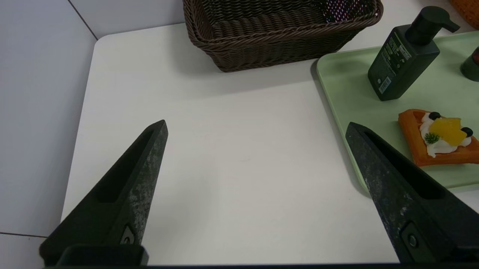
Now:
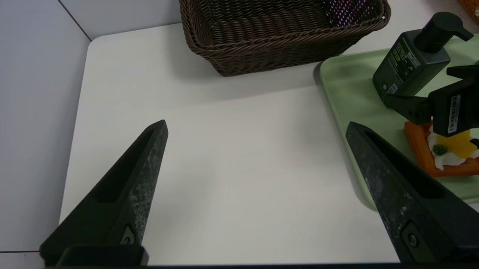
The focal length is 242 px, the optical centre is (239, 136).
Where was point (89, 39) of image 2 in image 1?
[96, 38]
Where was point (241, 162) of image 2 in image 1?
[240, 152]
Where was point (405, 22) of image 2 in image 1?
[399, 22]
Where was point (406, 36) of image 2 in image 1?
[398, 30]
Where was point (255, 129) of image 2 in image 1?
[253, 121]
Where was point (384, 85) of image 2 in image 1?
[378, 79]
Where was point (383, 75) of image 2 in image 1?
[377, 70]
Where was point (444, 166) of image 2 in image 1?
[436, 154]
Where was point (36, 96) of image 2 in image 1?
[44, 88]
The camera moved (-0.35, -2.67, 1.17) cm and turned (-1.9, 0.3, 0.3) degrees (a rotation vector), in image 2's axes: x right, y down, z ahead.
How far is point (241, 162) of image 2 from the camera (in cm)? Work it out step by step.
In image 1: (240, 152)
Lens distortion: small
Without the rotation = (240, 152) rotated by (1.9, -0.3, -0.3) degrees = (239, 144)
Shift in y = 144 - 162 = -18 px
Pixels from centre = 144 - 136 = 8 px
Depth = (focal length * move down - pixels from centre * move ahead) / shift = (242 * (-2.67) - 8 * 1.17) / (-18) = (-646.14 - 9.36) / (-18) = -655.5 / (-18) = 36.4 cm
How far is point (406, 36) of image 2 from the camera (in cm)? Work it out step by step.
In image 1: (398, 30)
Lens distortion: small
Without the rotation = (398, 30) rotated by (1.9, -0.3, -0.3) degrees = (398, 20)
Shift in y = 20 - 36 = -16 px
Pixels from centre = 20 - 136 = -116 px
Depth = (focal length * move down - pixels from centre * move ahead) / shift = (242 * (-2.67) - (-116) * 1.17) / (-16) = (-646.14 - (-135.72)) / (-16) = -510.42 / (-16) = 31.9 cm
